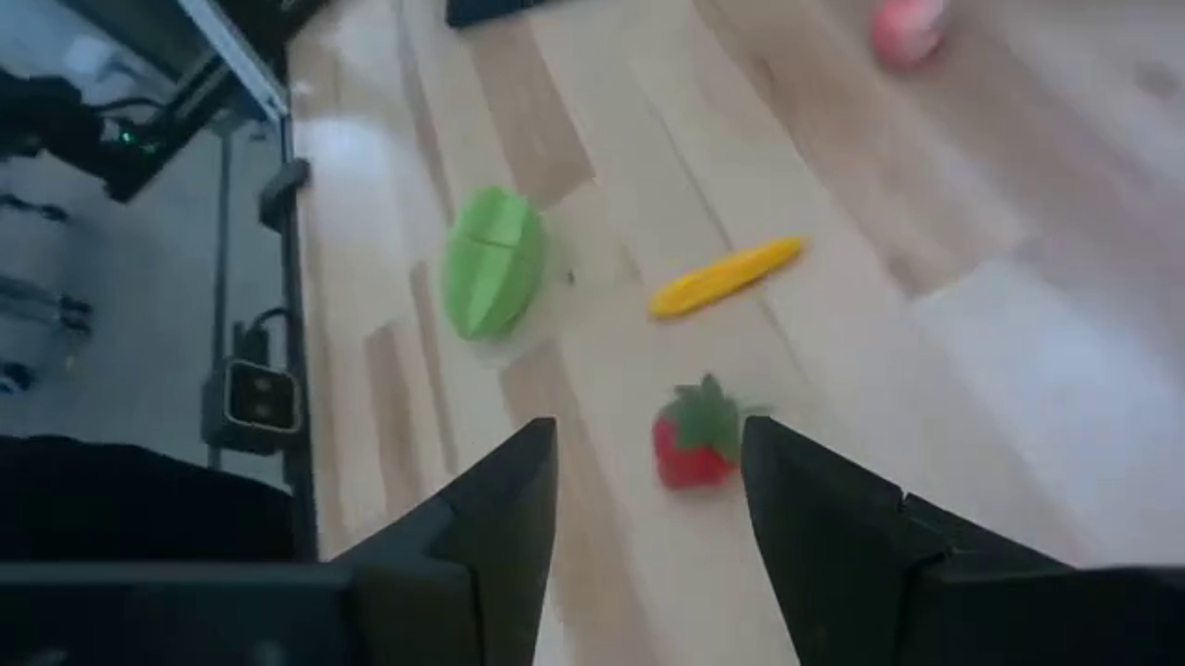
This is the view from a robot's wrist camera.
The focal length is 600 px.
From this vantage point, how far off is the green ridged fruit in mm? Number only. 292
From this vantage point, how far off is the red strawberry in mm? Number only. 212
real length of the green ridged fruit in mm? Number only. 77
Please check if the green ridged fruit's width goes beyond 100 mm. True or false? False.
